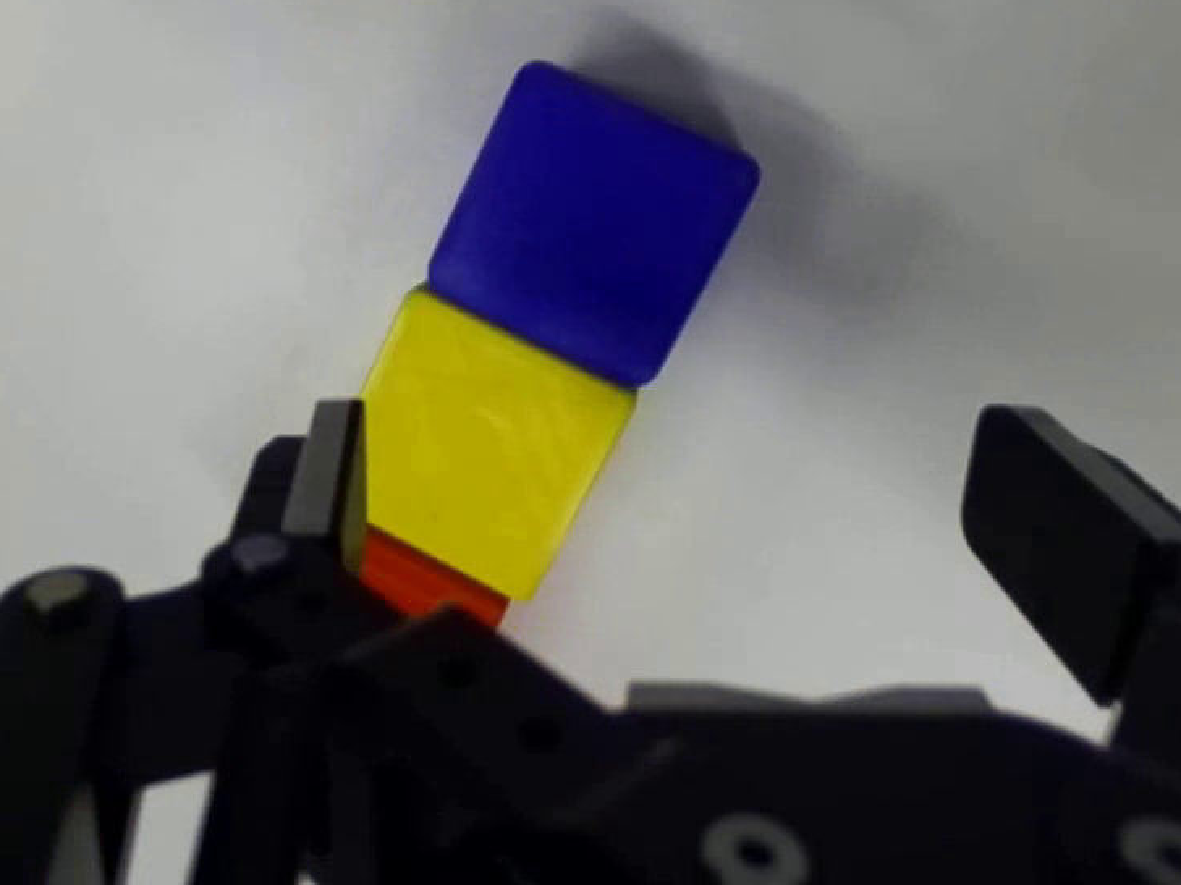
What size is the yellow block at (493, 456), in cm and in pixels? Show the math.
Physical size ~ 4.8 cm
Endpoints: (364, 391), (581, 500)
Size in the image = sqrt((581 - 364)**2 + (500 - 391)**2) = 243 px
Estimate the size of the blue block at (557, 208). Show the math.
Physical size ~ 4.8 cm
Endpoints: (475, 167), (705, 282)
Size in the image = sqrt((705 - 475)**2 + (282 - 167)**2) = 257 px
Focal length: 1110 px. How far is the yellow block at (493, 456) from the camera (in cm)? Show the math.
Distance from the camera = focal length * physical size / size in the image = 1110 * 4.8 / 243 = 21.9 cm
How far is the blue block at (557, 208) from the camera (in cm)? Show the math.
Distance from the camera = focal length * physical size / size in the image = 1110 * 4.8 / 257 = 20.7 cm
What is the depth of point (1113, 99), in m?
0.231
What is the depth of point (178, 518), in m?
0.292
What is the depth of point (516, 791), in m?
0.077
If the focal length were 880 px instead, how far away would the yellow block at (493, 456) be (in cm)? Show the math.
Distance from the camera = focal length * physical size / size in the image = 880 * 4.8 / 243 = 17.4 cm
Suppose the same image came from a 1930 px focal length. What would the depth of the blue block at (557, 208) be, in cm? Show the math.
Distance from the camera = focal length * physical size / size in the image = 1930 * 4.8 / 257 = 36.0 cm
